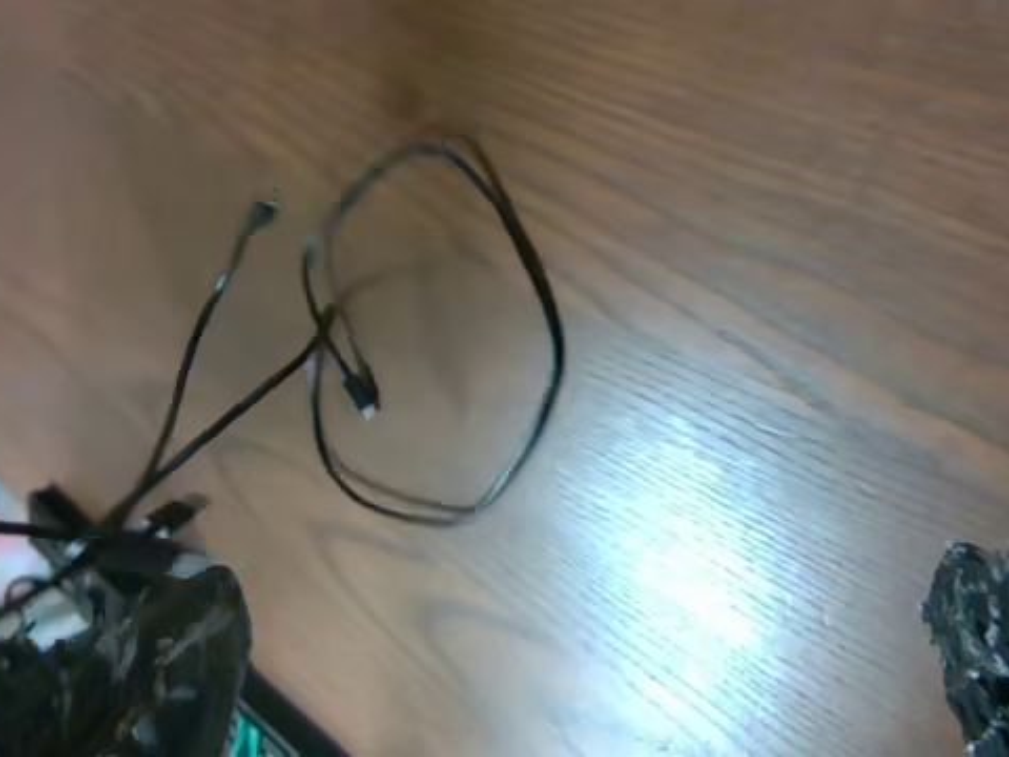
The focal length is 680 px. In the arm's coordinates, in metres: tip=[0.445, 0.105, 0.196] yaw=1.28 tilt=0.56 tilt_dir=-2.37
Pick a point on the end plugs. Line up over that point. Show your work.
End plugs: at (265, 211)
Spot straight below the gripper: (818, 389)
Offset right in the picture ≈ -0.329 m
Offset up in the picture ≈ 0.079 m
Picture right, in the arm's axes = (cos(yaw), sin(yaw)) = (cos(1.28), sin(1.28)) = (0.287, 0.958)
Picture up, in the arm's axes = (-sin(yaw), cos(yaw)) = (-0.958, 0.287)
Move = offset right * picture right + offset up * picture up = -0.329 * (0.287, 0.958) + 0.079 * (-0.958, 0.287) = (-0.170, -0.293) m
Goal = tip + move = (0.445, 0.105) + (-0.170, -0.293) = (0.275, -0.188) m
Length of the move = sqrt((-0.170)^2 + (-0.293)^2) = 0.339 m
Lined up before the move (within 0.02 m)? 0.339 >= 0.02, so no
